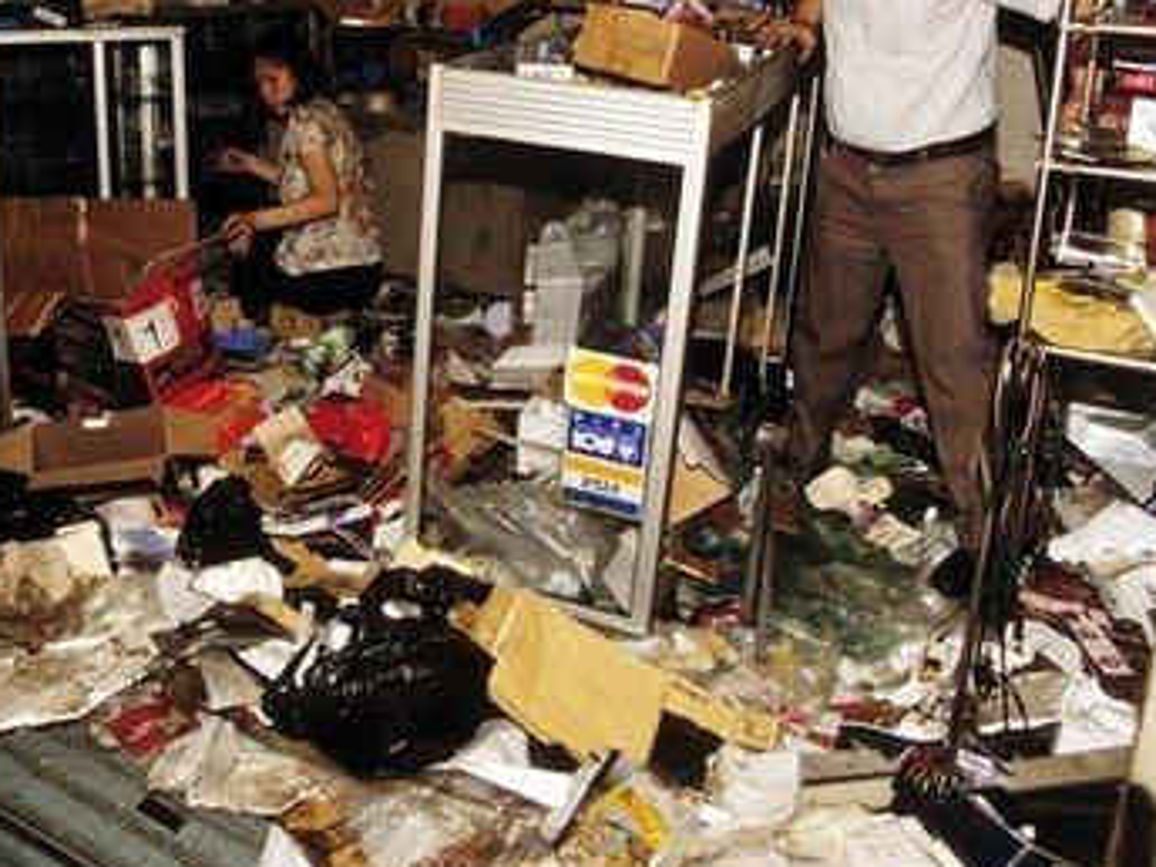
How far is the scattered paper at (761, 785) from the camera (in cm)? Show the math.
Endpoints: (706, 785), (803, 785)
Physical size ≈ 23.6 cm
Size in the image = 803 - 706 = 97 px
Focal length ≈ 1240 px
Depth = focal length · physical size / size in the image = 1240 · 23.6 / 97 = 301.7 cm
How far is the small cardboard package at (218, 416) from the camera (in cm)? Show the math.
Endpoints: (160, 406), (265, 406)
Physical size ≈ 39.4 cm
Size in the image = 265 - 160 = 105 px
Depth = focal length · physical size / size in the image = 1240 · 39.4 / 105 = 465.3 cm
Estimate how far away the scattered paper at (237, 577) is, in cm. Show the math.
Endpoints: (190, 586), (285, 578)
Physical size ≈ 29.3 cm
Size in the image = √((285 - 190)² + (586 - 578)²) = 95 px
Depth = focal length · physical size / size in the image = 1240 · 29.3 / 95 = 382.4 cm
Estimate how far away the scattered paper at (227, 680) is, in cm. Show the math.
Endpoints: (193, 656), (258, 711)
Physical size ≈ 23.7 cm
Size in the image = √((258 - 193)² + (711 - 656)²) = 85 px
Depth = focal length · physical size / size in the image = 1240 · 23.7 / 85 = 345.7 cm
